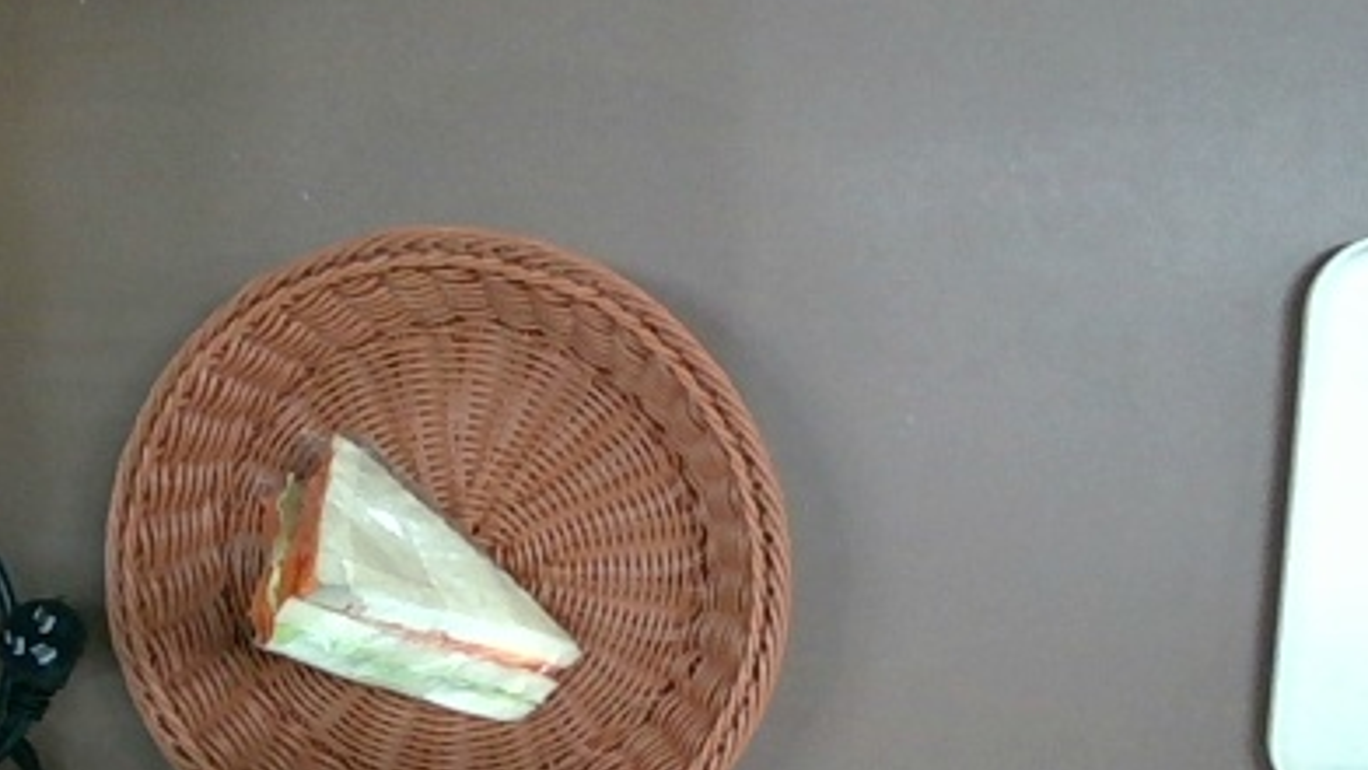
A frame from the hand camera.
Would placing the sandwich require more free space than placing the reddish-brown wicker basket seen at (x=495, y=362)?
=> no
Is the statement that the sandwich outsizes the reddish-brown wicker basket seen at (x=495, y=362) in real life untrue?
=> yes
